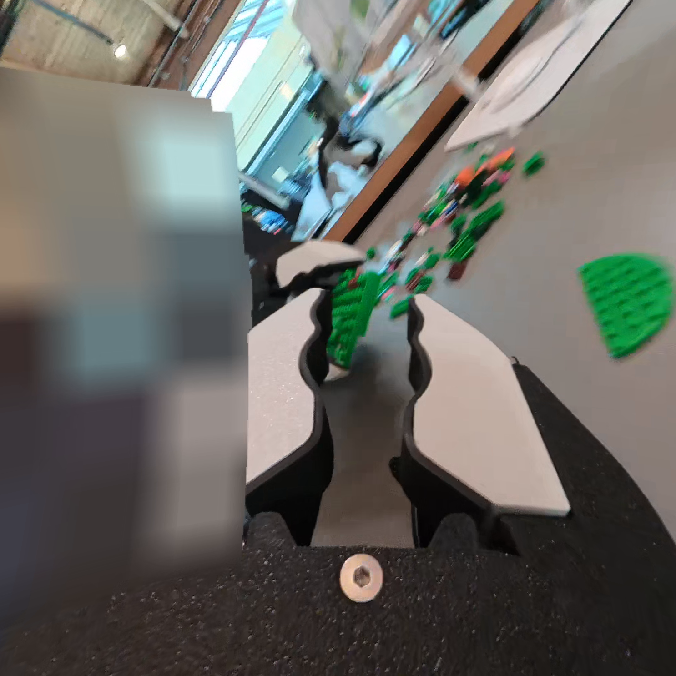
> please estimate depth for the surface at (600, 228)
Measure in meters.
0.194 meters
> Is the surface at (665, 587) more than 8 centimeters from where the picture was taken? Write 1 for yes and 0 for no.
0
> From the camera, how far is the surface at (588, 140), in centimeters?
25.0 centimeters
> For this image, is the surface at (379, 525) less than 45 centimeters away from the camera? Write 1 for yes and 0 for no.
1
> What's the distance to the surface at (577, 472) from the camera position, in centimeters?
6.5 centimeters
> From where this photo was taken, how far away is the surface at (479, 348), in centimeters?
9.6 centimeters
